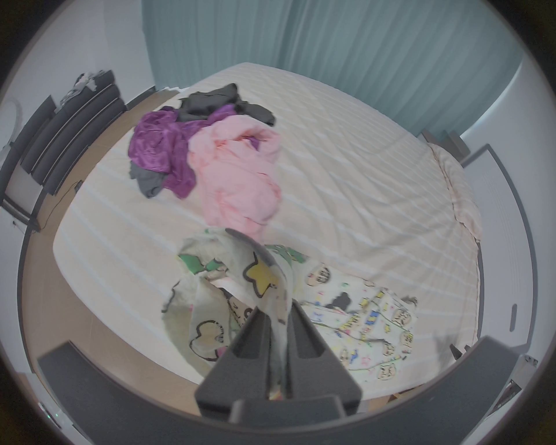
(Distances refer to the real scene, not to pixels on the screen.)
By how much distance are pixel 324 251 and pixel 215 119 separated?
15.31 inches

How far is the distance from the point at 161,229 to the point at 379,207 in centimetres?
54.8

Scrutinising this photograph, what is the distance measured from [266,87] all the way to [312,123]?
34.8cm

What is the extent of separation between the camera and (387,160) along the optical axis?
49.7 centimetres

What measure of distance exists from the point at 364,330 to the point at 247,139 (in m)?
0.49

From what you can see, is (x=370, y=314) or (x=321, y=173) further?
(x=321, y=173)

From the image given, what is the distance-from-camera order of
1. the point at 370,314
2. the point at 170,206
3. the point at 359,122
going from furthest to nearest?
the point at 359,122 > the point at 170,206 > the point at 370,314

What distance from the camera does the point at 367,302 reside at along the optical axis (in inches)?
10.00

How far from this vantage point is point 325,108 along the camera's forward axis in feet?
1.86

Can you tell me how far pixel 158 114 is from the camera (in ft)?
0.81

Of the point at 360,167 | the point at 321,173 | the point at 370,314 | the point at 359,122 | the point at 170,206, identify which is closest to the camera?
the point at 370,314

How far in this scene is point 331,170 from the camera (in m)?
0.40

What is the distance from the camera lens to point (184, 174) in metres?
0.28

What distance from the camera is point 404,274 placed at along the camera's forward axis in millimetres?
316

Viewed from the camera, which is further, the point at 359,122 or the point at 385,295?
the point at 359,122

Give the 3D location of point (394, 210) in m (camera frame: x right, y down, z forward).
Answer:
(0.365, -0.038, 0.392)

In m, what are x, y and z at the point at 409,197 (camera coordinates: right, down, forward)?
(0.488, -0.092, 0.438)

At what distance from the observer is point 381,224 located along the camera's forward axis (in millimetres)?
361

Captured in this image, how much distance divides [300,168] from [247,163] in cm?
16.1

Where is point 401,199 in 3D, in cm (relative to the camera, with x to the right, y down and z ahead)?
(42.6, -7.8, 42.0)

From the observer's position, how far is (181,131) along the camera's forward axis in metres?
0.26

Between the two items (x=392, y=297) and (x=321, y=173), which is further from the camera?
(x=321, y=173)

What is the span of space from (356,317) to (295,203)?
0.27 m
